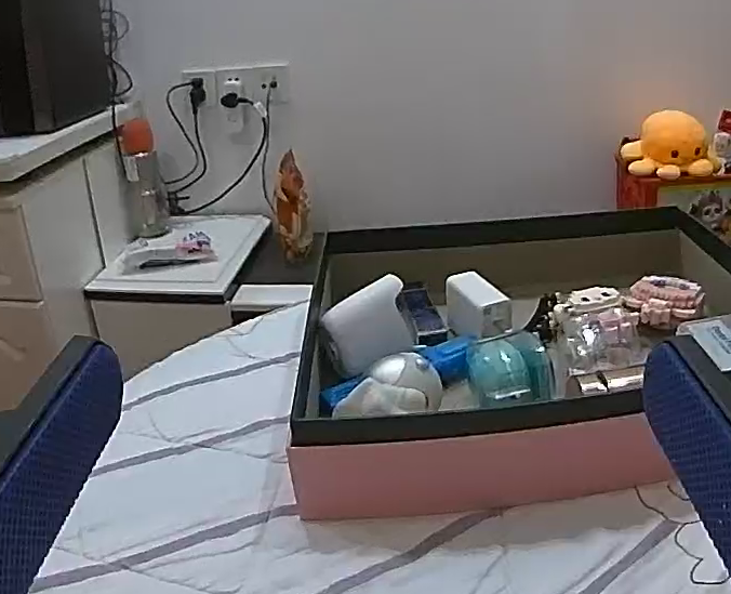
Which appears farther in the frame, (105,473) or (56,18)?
(56,18)

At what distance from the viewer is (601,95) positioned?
135.4 cm

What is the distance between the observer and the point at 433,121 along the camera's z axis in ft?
4.628

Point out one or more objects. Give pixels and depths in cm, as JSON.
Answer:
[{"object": "white charger cube", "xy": [477, 302], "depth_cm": 40.5}, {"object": "teal round case", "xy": [502, 369], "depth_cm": 32.8}, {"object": "white roll", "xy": [363, 320], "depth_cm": 39.6}]

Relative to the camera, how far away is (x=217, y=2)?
52.59 inches

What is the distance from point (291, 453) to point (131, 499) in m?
0.094

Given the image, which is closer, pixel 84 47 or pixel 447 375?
pixel 447 375

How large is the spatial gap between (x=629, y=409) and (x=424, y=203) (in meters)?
1.241

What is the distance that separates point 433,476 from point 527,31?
4.084 feet

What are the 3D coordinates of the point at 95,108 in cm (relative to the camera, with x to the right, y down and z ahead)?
(-58.8, -38.5, 131.7)

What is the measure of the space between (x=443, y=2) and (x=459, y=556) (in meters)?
1.262

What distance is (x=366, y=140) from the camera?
4.726 ft

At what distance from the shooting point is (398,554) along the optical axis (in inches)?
11.00

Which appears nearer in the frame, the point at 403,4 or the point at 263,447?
the point at 263,447

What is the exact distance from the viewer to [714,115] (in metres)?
1.349

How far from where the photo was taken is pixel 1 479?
71mm

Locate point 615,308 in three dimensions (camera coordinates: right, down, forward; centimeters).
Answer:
(15.7, 1.2, 40.3)

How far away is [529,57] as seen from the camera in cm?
133.4
